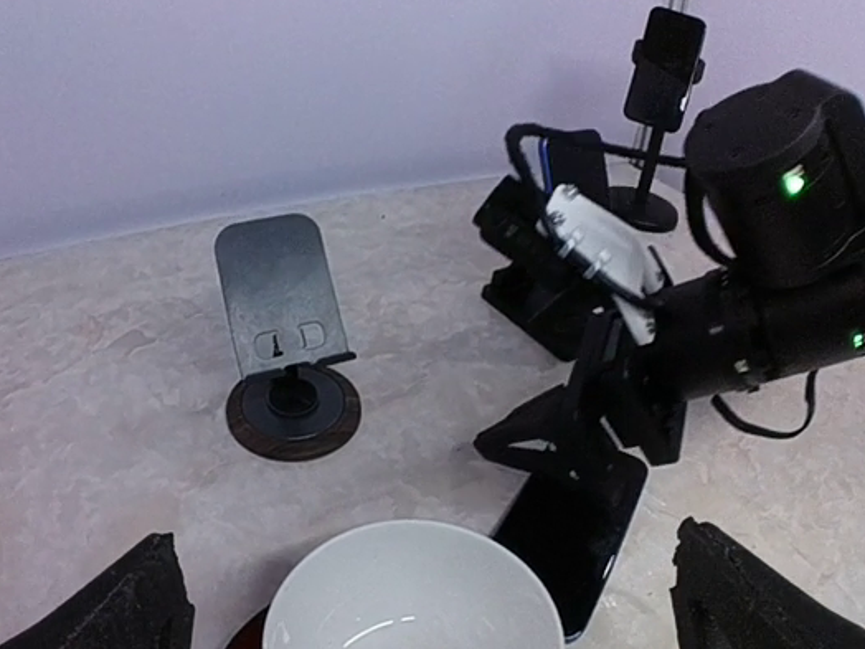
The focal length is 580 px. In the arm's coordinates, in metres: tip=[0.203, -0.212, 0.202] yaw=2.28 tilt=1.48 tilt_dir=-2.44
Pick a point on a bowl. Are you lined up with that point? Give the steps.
Bowl: at (397, 596)
Going straight down, the gripper lands: below the image
Offset right in the image ~ 0.002 m
Offset up in the image ~ 0.075 m
Image right, in the arm's axes = (cos(yaw), sin(yaw)) = (cos(2.28), sin(2.28)) = (-0.651, 0.759)
Image up, in the arm's axes = (-sin(yaw), cos(yaw)) = (-0.759, -0.651)
Move = offset right * image right + offset up * image up = 0.002 * (-0.651, 0.759) + 0.075 * (-0.759, -0.651) = (-0.058, -0.047) m
Goal = tip + move = (0.203, -0.212) + (-0.058, -0.047) = (0.145, -0.259) m
Distance to move = sqrt((-0.058)**2 + (-0.047)**2) = 0.075 m
Lined up (within 0.02 m)? 0.075 >= 0.02, so no
